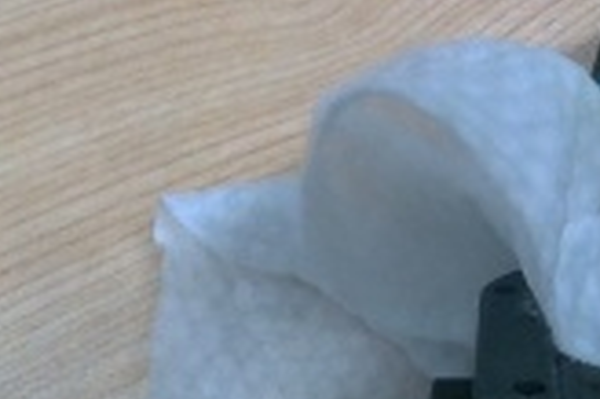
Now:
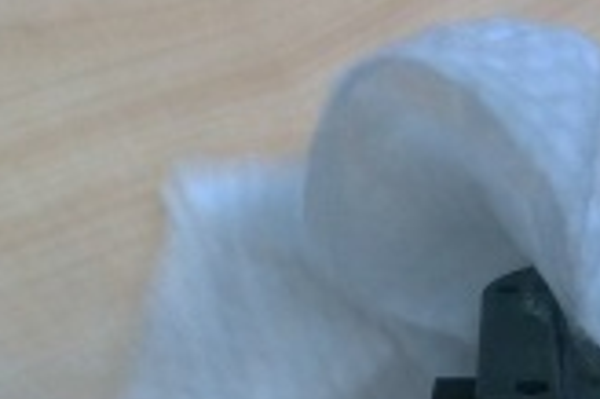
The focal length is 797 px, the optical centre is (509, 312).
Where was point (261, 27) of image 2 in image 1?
out of view
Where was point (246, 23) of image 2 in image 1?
out of view
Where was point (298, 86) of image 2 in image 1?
out of view
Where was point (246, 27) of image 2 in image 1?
out of view
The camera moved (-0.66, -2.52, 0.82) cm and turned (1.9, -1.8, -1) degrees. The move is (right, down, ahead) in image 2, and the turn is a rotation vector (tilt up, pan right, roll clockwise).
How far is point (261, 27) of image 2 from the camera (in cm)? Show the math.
Match in image 1: out of view, so can't triangulate
Estimated depth ≈ 13.6 cm
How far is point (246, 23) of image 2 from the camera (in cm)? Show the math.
Match in image 1: out of view, so can't triangulate
Estimated depth ≈ 13.6 cm
